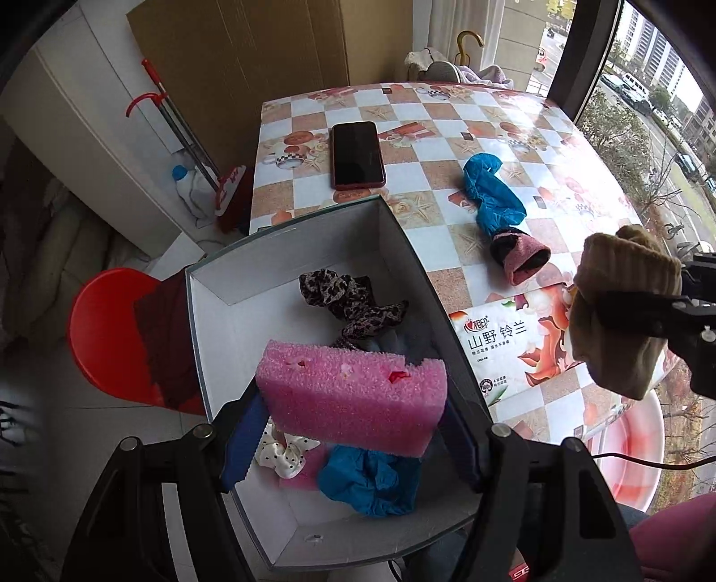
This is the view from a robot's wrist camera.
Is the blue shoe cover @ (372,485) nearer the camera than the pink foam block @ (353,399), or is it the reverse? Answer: The pink foam block is nearer.
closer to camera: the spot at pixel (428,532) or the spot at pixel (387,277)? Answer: I'd say the spot at pixel (428,532).
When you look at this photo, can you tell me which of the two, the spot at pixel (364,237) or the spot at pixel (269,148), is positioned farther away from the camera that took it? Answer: I think the spot at pixel (269,148).
